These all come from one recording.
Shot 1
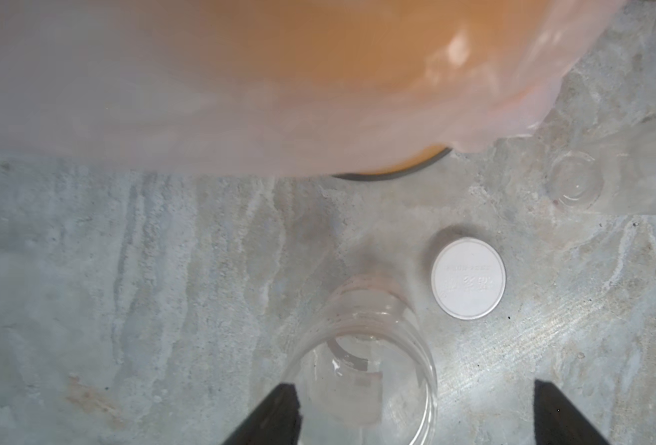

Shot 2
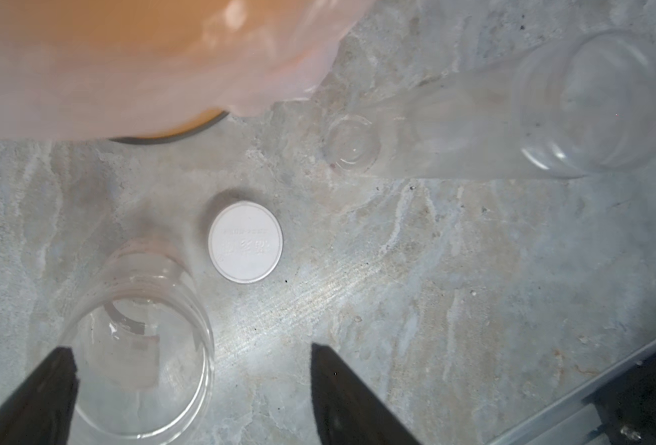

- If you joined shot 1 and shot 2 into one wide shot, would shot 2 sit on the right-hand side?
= yes
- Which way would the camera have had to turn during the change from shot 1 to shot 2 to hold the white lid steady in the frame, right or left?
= left
